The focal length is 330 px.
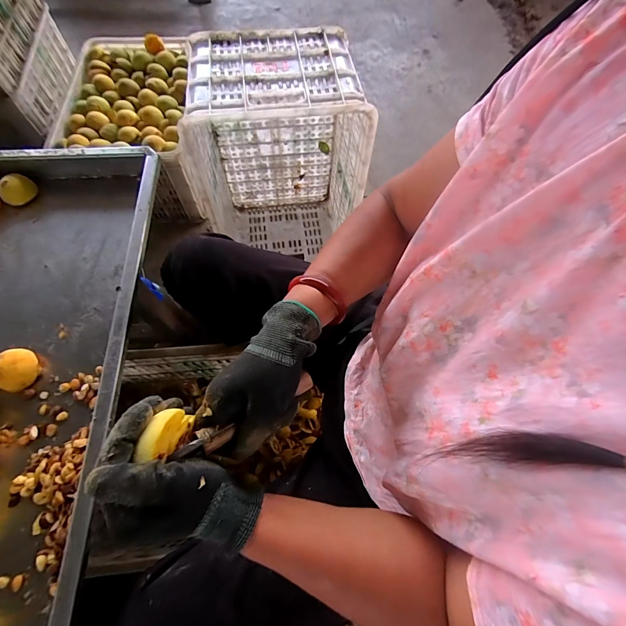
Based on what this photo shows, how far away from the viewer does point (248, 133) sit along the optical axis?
0.865m

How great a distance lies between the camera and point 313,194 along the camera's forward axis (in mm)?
1081

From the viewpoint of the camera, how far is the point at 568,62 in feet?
0.619

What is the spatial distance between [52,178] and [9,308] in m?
0.275

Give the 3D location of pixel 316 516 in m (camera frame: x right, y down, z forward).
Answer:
(0.003, 0.171, 0.282)

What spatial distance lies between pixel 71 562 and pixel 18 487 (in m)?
0.137

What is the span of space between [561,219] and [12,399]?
26.14 inches

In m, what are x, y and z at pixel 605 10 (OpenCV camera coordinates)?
(0.157, -0.162, 0.180)

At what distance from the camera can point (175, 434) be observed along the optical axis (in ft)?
0.823

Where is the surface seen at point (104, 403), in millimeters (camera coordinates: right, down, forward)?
(-276, 120, 442)

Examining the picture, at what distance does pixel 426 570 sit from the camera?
27.0 centimetres

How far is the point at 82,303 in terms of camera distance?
0.545 metres

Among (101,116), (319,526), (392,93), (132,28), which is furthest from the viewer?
(132,28)

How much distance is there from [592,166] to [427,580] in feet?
1.015

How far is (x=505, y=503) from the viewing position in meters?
0.210

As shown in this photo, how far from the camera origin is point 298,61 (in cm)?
64.5

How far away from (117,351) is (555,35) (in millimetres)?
544

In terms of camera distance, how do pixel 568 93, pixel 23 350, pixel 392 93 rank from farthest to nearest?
1. pixel 392 93
2. pixel 23 350
3. pixel 568 93

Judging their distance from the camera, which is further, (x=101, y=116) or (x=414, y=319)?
(x=101, y=116)

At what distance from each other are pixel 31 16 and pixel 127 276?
3.524ft

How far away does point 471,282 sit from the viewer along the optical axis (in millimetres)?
257

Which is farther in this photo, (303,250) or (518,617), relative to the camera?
(303,250)

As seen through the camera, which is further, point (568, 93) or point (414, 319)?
point (414, 319)
